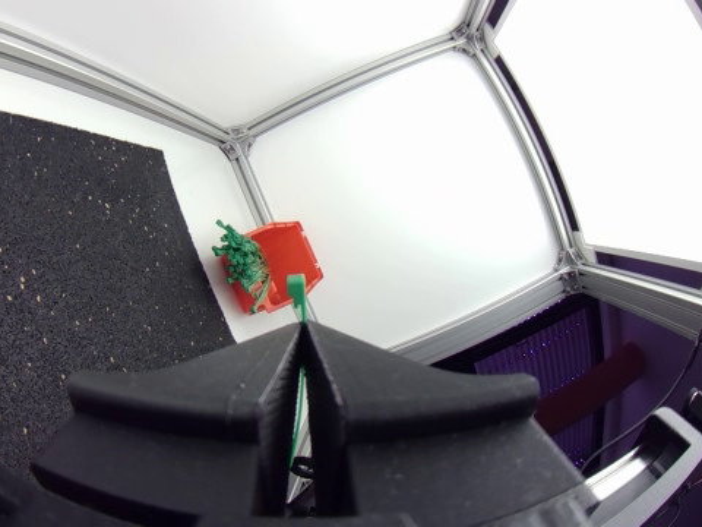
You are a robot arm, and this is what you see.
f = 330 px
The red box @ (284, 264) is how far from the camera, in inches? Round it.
30in
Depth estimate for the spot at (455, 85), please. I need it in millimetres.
783mm
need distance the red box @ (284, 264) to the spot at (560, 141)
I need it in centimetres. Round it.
74cm
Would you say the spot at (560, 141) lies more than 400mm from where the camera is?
yes
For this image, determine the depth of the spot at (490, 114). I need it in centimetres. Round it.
79cm
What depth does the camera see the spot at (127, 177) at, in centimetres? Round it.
37cm
